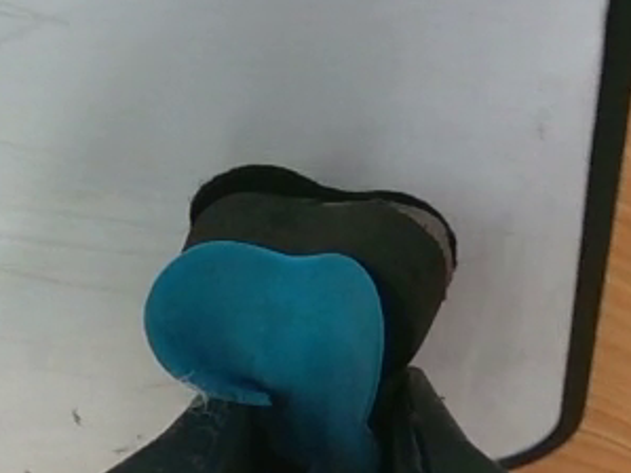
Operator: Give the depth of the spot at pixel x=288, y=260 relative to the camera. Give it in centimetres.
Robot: 10.7 centimetres
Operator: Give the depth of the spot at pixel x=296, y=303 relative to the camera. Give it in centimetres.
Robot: 10.8 centimetres
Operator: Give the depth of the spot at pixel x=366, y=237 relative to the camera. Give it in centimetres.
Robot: 11.0 centimetres
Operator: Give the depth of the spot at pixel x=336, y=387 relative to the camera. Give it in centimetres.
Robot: 11.0 centimetres
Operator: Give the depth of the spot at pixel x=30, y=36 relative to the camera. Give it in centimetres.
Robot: 13.1 centimetres
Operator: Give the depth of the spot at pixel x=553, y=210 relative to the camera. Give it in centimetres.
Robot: 16.0 centimetres
